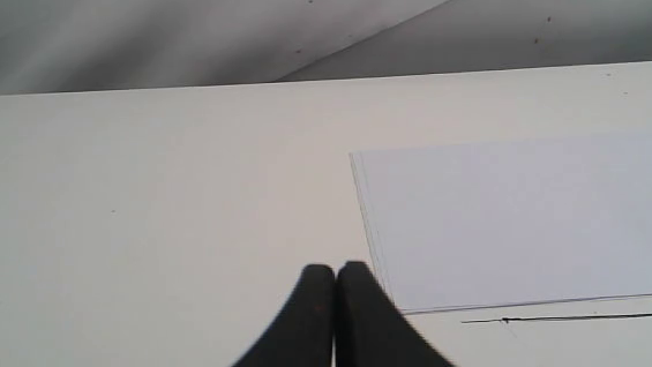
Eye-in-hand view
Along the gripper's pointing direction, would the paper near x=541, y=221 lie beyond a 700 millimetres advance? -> No.
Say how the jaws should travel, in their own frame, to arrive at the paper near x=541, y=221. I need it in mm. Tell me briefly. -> Shift 163 millimetres right, 118 millimetres down and 303 millimetres forward.
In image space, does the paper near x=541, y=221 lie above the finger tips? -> Yes.
